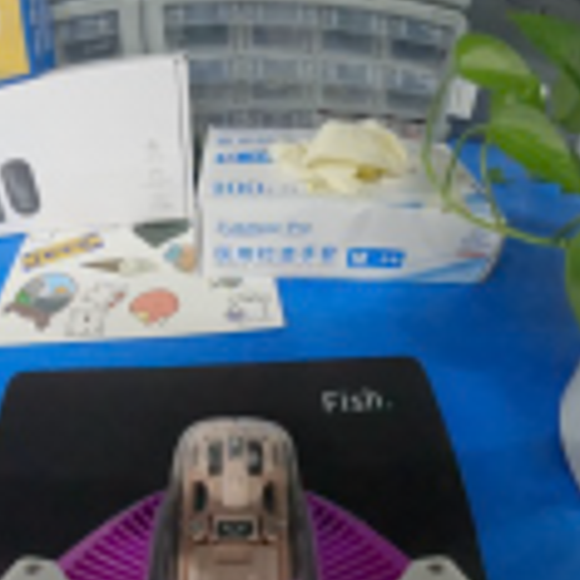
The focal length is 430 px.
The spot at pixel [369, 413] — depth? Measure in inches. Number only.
9.2
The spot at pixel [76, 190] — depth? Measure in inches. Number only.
12.5
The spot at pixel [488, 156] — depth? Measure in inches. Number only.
21.6
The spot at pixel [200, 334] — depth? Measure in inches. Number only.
10.5
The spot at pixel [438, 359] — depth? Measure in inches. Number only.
10.6
